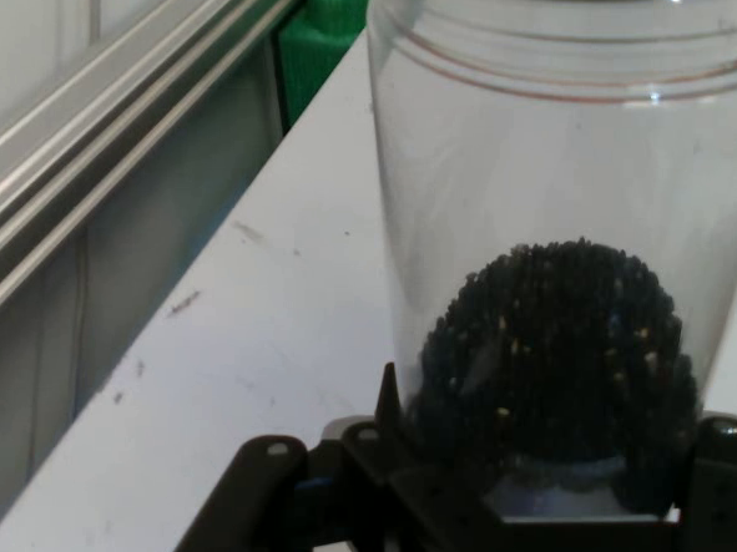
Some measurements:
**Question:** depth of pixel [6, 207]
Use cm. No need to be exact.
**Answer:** 43 cm.

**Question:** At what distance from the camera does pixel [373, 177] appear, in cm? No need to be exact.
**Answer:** 42 cm.

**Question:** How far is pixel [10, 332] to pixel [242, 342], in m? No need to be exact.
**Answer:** 0.32 m.

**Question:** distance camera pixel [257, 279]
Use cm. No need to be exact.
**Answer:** 37 cm.

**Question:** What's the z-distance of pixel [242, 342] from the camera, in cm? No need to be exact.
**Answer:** 34 cm.

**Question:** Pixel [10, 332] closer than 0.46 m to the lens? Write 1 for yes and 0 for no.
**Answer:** 0

